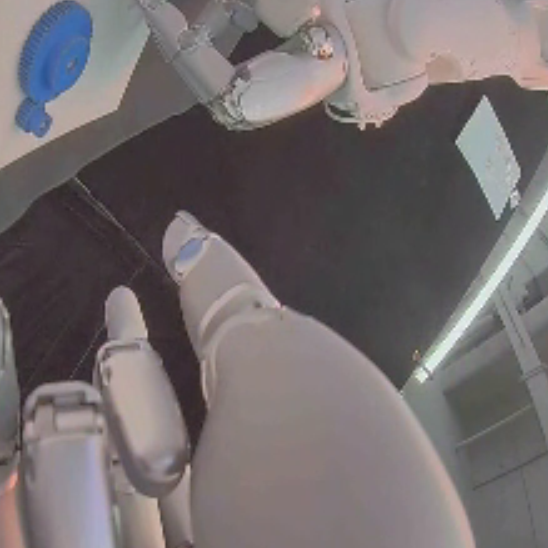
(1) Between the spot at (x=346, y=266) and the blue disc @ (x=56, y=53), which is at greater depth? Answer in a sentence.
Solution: I think the spot at (x=346, y=266).
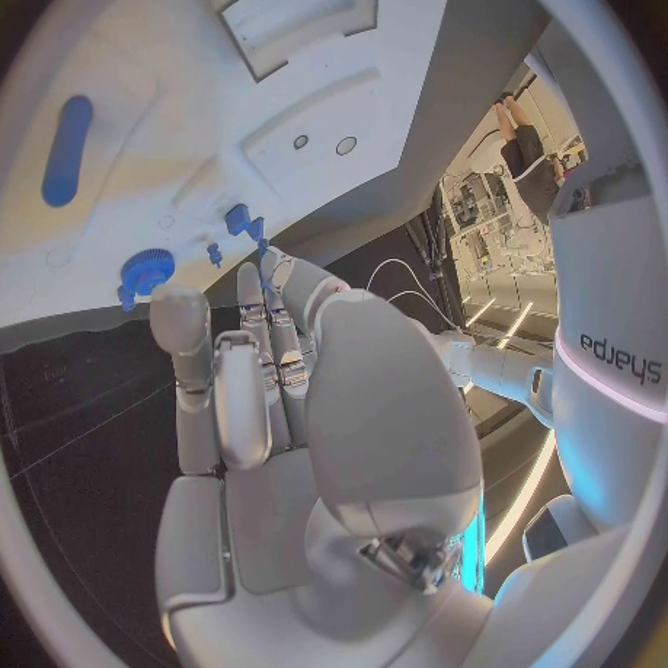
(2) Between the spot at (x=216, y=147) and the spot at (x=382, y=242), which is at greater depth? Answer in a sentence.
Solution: I think the spot at (x=382, y=242).
